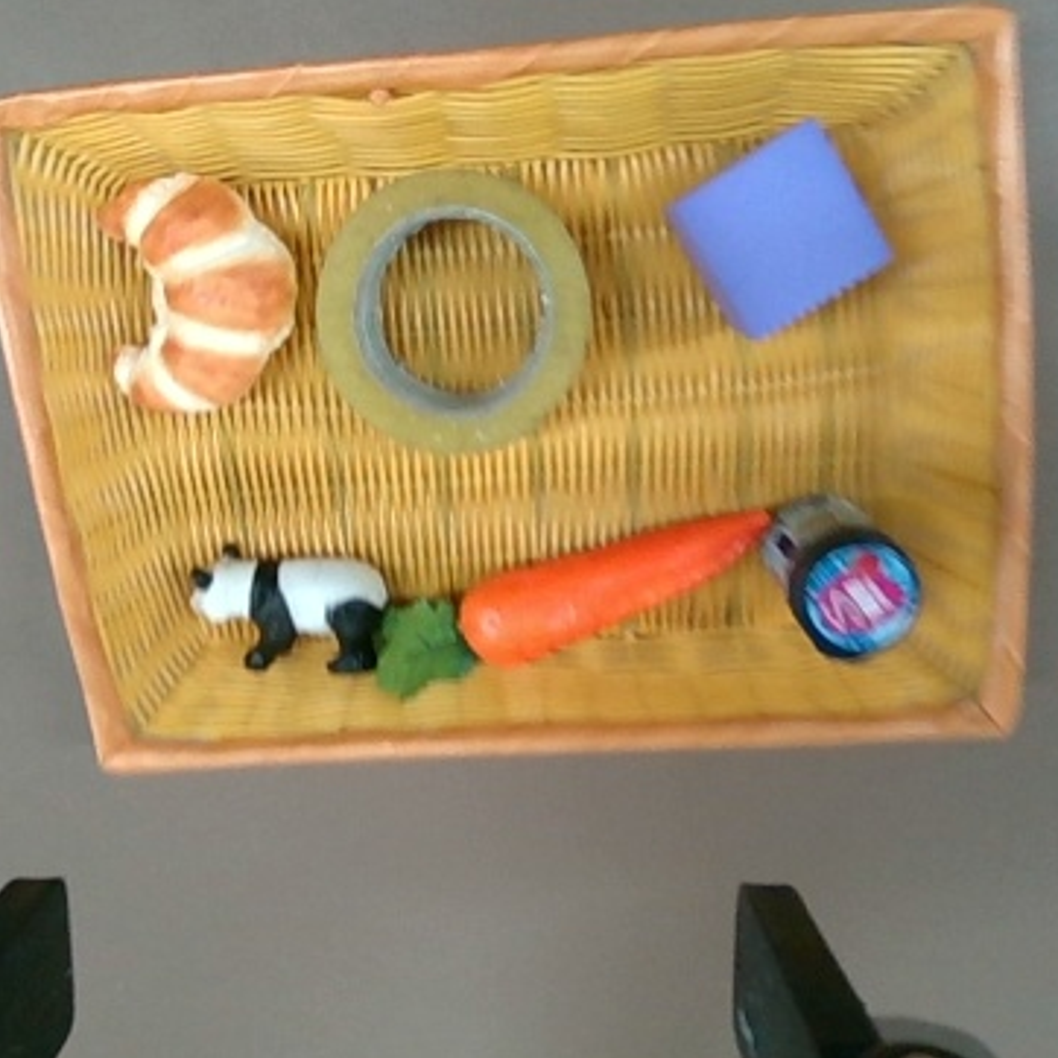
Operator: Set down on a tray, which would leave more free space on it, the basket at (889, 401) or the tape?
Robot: the tape
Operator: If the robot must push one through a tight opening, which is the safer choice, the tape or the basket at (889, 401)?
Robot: the tape
